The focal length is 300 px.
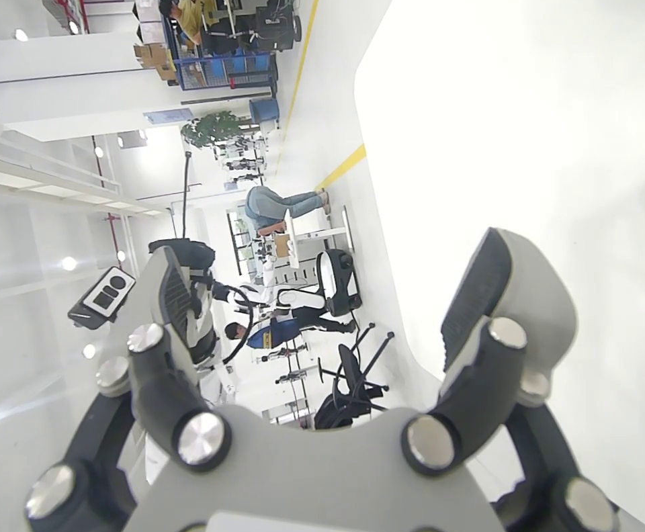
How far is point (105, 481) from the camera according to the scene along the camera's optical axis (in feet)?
0.227

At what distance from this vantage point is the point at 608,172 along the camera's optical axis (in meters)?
0.207

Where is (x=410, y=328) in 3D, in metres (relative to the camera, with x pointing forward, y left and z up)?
(0.605, -0.170, -0.115)

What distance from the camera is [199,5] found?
3.154 m

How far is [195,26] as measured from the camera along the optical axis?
336.6 centimetres

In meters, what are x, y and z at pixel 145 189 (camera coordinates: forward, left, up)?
(6.065, 3.732, 1.658)

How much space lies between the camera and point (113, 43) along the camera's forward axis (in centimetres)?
370.1

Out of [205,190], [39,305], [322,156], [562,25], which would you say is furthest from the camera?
[205,190]

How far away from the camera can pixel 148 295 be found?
95 mm

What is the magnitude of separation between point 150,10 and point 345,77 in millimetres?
3537

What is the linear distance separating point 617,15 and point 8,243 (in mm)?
5859

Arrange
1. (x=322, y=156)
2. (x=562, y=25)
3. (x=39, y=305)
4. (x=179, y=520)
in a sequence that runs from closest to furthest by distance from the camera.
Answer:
(x=179, y=520) → (x=562, y=25) → (x=322, y=156) → (x=39, y=305)

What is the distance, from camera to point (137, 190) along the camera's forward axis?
604.0 centimetres

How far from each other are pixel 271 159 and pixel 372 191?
434.2 cm

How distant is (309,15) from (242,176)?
3.914 m

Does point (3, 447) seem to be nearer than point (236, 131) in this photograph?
Yes

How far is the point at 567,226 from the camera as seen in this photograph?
0.247 metres

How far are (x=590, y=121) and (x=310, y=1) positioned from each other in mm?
3280

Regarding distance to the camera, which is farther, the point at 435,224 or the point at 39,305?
the point at 39,305

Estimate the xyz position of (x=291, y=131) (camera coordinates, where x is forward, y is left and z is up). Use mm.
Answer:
(4325, 467, 2069)

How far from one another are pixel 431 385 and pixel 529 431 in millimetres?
2336

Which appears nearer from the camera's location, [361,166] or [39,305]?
[361,166]

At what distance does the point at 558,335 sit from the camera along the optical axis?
74mm
